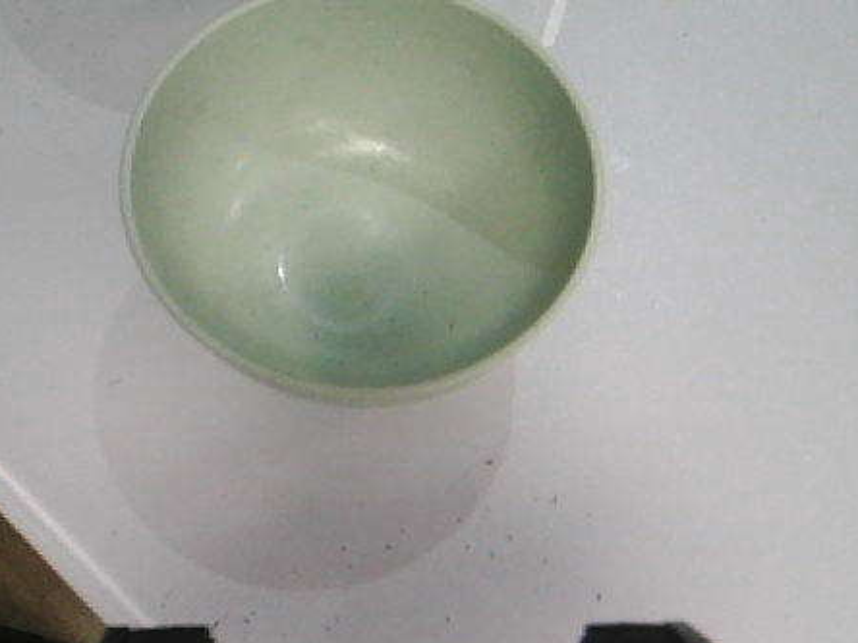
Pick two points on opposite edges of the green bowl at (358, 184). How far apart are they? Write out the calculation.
Real size ≈ 12.7 cm
Edge pixels: (124, 200), (594, 200)
Size in pixels = 594 − 124 = 470 px
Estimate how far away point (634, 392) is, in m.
0.314
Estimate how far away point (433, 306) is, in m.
0.309
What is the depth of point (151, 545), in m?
0.293
